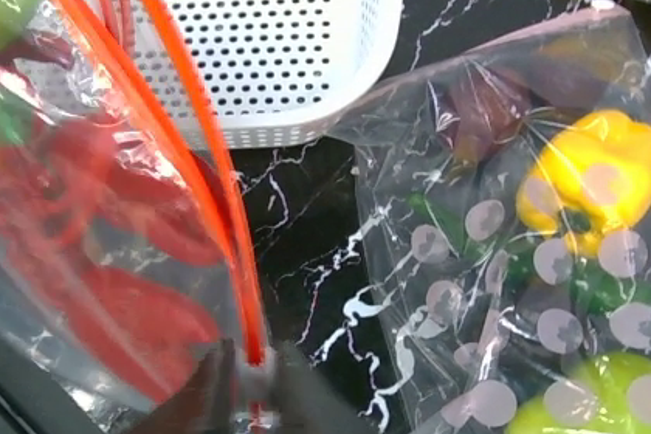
If only the gripper can be moved, which way, right or left, should it go in the camera image to line up with the green apple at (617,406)? Return JSON. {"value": "right"}
If this photo were mirrored horizontally, on which side of the gripper would the green apple appear, right or left? Return JSON. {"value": "left"}
